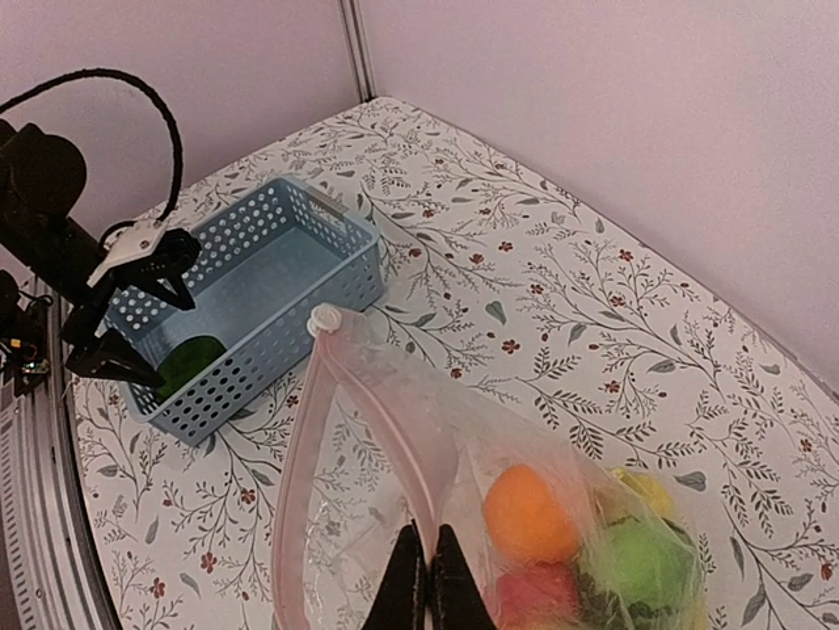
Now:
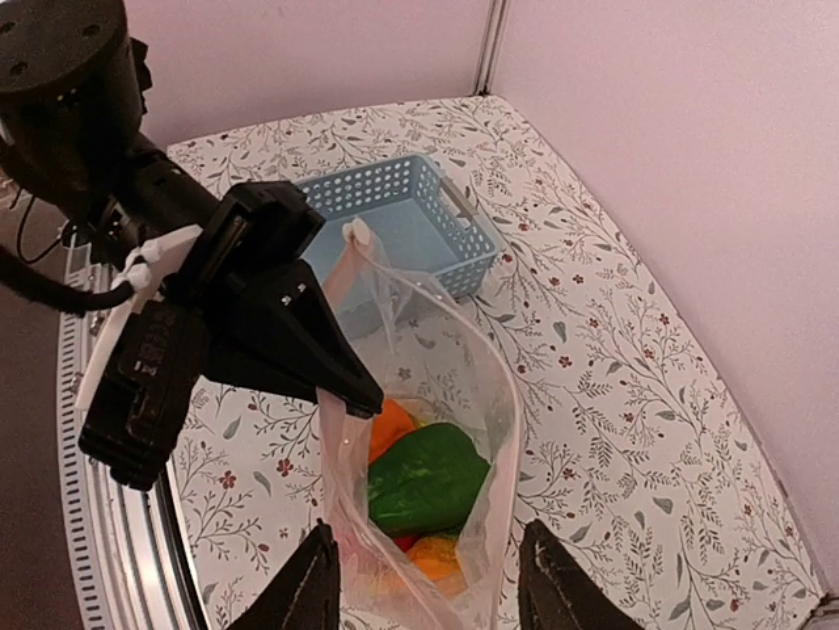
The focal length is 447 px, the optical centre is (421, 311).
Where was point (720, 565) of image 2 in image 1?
[792, 529]
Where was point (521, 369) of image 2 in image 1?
[455, 373]
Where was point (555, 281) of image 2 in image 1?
[477, 258]
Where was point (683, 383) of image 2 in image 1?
[673, 321]
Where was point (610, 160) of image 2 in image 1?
[505, 107]
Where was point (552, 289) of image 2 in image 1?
[476, 268]
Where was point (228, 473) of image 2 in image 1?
[157, 580]
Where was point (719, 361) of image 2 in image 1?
[709, 279]
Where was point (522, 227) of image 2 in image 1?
[427, 214]
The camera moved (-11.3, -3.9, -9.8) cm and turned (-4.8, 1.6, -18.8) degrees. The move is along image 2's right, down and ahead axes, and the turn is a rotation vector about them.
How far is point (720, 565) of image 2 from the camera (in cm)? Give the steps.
In image 1: (792, 529)
Lens distortion: too large to triangulate
Depth by eye ≈ 39.3 cm
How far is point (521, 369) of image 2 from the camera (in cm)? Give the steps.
In image 1: (455, 373)
Lens distortion: small
With the camera's turn undone = (455, 373) rotated by (4.8, -1.6, 18.8) degrees = (427, 341)
Parallax in x = 427 - 521 = -94 px
Pixels from centre = 427 - 421 = 6 px
Depth = (focal length × move right - pixels from centre × move ahead) / parallax = (447 × (-11.3) - 6 × (-9.8)) / (-94) = (-5051.1 - (-58.8)) / (-94) = -4992.3 / (-94) = 53.1 cm
